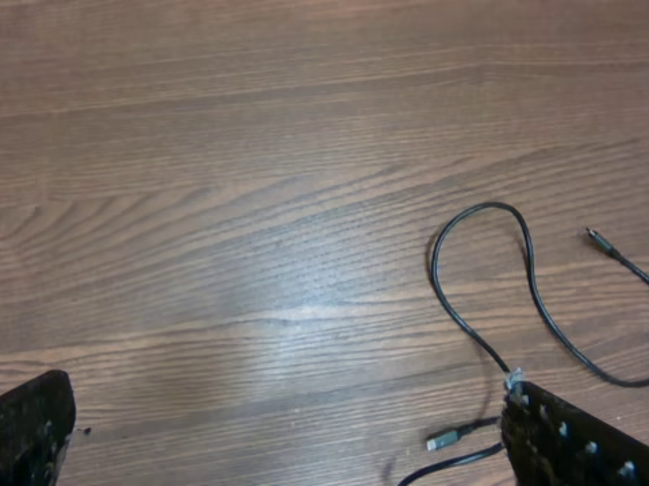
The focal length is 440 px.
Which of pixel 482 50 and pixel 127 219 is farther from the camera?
pixel 482 50

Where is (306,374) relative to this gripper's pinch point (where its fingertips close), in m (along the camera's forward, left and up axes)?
(0.276, 0.009, -0.077)

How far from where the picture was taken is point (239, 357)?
14.36 inches

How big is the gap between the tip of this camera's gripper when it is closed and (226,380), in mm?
286

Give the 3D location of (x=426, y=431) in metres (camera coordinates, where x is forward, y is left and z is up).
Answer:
(0.376, -0.086, -0.160)

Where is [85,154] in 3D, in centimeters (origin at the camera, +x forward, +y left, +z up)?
(38.5, 21.7, 8.1)

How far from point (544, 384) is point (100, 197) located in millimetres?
429

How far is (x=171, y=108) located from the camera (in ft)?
1.340

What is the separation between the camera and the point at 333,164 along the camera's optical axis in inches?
16.58

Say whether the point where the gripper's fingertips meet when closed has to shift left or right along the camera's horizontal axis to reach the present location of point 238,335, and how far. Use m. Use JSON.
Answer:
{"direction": "left", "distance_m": 0.066}

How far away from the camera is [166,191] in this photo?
0.389 metres

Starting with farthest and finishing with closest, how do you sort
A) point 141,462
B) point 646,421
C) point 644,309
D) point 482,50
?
point 482,50
point 644,309
point 646,421
point 141,462

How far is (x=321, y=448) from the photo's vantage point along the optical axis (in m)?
0.358

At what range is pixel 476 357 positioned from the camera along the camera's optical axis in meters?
0.398

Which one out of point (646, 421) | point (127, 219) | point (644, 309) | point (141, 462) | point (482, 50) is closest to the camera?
point (141, 462)

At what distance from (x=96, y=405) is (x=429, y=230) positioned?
1.065ft

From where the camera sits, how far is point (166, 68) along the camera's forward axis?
418mm

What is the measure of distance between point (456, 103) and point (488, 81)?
48 mm

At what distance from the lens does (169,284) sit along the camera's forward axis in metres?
0.370

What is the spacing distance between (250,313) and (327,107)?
0.215m

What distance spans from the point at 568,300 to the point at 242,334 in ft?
0.998

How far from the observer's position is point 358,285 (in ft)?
1.300

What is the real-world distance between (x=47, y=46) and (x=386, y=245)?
376 millimetres

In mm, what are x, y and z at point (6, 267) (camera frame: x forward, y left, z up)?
(351, 269, -21)

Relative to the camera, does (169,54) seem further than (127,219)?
Yes

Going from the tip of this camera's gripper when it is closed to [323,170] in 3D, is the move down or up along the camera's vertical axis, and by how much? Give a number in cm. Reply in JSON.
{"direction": "up", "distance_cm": 10.2}

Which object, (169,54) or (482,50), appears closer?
(169,54)
